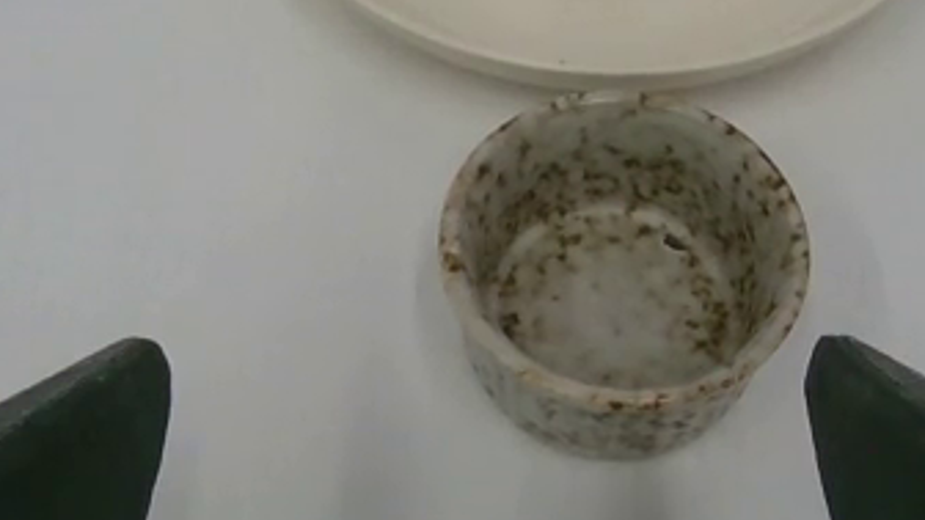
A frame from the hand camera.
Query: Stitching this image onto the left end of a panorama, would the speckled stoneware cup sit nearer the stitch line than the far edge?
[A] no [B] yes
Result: [B]
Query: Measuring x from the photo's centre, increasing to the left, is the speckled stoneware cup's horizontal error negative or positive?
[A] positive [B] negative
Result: [B]
